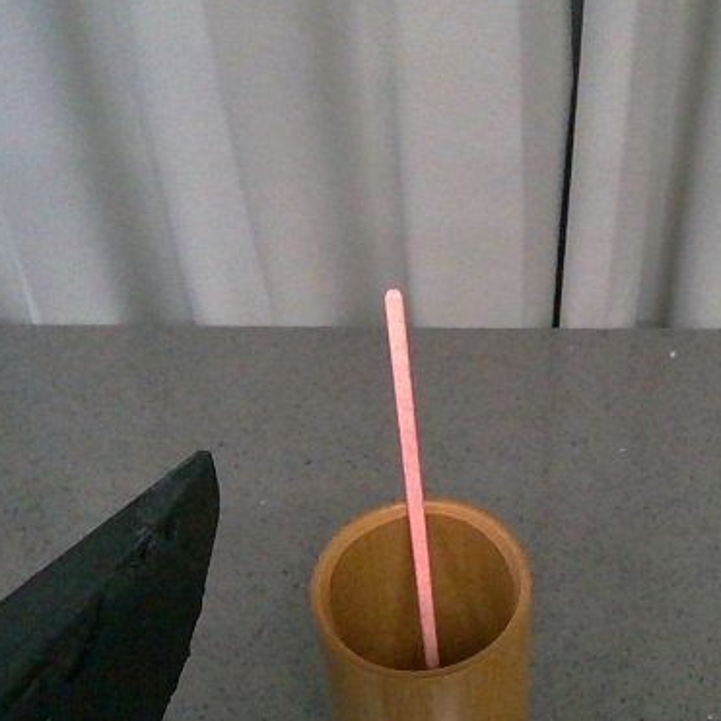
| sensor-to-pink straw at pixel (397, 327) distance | 304mm |
